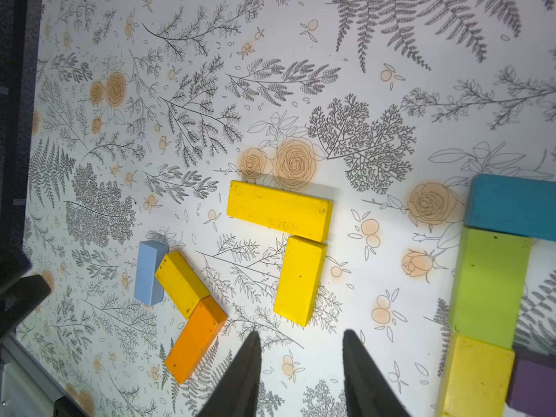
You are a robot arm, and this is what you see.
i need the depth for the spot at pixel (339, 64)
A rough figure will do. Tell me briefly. Looks like 18 cm.
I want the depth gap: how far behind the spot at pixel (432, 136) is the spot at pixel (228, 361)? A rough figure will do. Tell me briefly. My estimate is 9 cm.
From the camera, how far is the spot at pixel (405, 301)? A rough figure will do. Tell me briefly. It's roughly 16 cm from the lens.
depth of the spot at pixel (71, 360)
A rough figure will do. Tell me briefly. Approximately 37 cm.
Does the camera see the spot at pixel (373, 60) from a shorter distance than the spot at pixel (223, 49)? yes
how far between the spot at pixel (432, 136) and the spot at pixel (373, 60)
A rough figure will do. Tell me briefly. Close to 7 cm.
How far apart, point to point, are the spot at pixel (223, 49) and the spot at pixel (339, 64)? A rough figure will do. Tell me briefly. The distance is about 12 cm.
